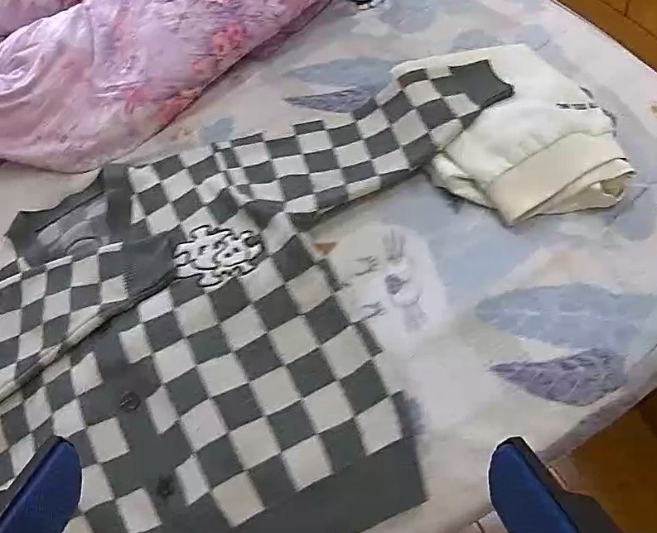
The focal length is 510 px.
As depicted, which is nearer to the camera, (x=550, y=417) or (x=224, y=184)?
(x=550, y=417)

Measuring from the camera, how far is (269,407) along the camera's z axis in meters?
0.524

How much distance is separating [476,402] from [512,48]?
563 mm

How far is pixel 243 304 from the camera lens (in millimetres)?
592

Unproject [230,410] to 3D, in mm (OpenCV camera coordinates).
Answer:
(-103, 153, 522)

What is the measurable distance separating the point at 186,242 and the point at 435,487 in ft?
1.423

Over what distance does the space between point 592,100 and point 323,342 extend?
0.595 meters

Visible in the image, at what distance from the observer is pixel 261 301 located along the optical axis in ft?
1.938

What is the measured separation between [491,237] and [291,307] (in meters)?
0.267

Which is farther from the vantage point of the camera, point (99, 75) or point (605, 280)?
point (99, 75)

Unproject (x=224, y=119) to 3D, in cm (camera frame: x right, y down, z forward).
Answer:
(-16.8, -24.4, 80.7)

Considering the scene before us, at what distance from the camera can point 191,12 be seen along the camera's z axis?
2.566 feet

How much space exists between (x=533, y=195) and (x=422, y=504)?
398 millimetres

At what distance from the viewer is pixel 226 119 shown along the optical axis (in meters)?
0.806

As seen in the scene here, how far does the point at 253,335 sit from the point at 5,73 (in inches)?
29.30

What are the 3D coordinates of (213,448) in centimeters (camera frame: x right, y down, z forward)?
(-11.8, 18.9, 49.9)

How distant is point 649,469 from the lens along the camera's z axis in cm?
86.3

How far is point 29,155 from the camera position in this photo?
2.589 feet

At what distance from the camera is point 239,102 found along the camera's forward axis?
2.714 ft

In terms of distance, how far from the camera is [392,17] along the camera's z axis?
91.3 cm
